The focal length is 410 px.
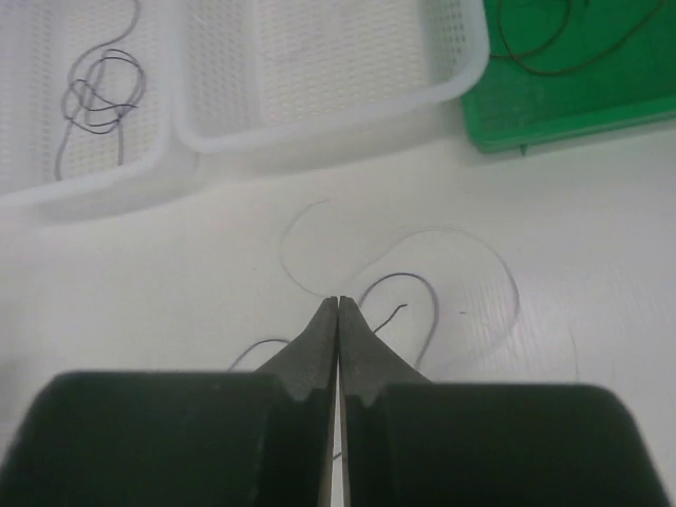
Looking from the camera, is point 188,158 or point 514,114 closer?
point 514,114

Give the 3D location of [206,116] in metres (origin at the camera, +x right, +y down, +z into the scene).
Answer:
(-0.124, -0.133, 0.384)

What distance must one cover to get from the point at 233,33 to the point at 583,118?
362 millimetres

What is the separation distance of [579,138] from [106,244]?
0.52 metres

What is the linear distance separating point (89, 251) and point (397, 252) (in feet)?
1.20

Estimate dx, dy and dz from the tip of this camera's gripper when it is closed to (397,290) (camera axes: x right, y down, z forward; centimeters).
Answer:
(5.7, 1.3, 24.6)

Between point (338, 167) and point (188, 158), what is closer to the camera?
point (338, 167)

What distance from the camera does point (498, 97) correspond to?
39.8 centimetres

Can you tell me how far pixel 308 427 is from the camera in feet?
0.16

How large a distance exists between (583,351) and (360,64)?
0.35m

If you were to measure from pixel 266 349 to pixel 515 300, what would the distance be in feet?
0.80

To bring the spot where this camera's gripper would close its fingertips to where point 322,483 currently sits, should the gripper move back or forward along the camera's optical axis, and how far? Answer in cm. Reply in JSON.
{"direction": "back", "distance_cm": 7.7}

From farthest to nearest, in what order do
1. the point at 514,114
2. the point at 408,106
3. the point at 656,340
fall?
the point at 514,114
the point at 656,340
the point at 408,106

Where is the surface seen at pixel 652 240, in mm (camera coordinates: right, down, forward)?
(267, -16, 348)

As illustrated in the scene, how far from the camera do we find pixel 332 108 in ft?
1.42

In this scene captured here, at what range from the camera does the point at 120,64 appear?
512mm

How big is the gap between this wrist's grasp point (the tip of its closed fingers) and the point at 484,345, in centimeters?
26.4

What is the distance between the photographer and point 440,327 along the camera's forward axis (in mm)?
381

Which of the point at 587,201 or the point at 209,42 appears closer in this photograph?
the point at 587,201

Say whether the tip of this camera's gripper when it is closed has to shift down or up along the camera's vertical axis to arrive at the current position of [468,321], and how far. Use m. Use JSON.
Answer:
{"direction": "down", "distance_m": 0.039}

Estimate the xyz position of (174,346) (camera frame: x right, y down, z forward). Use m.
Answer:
(-0.178, 0.095, 0.444)

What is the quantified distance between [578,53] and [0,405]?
2.441 ft

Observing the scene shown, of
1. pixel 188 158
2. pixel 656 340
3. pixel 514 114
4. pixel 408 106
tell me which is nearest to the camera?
pixel 408 106

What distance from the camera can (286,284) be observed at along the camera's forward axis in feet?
1.39

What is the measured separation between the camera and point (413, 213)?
0.40 meters

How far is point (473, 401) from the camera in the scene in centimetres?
3.3

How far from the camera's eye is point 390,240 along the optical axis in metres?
0.40
